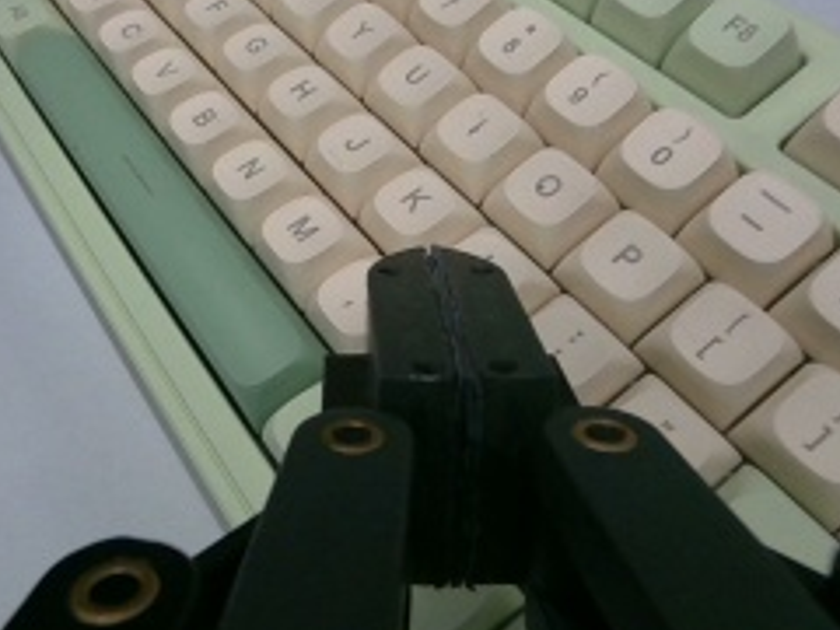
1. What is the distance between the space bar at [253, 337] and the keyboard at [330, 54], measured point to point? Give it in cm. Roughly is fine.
7 centimeters
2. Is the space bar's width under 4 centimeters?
yes
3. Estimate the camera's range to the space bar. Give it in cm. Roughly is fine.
Looks like 13 centimeters.
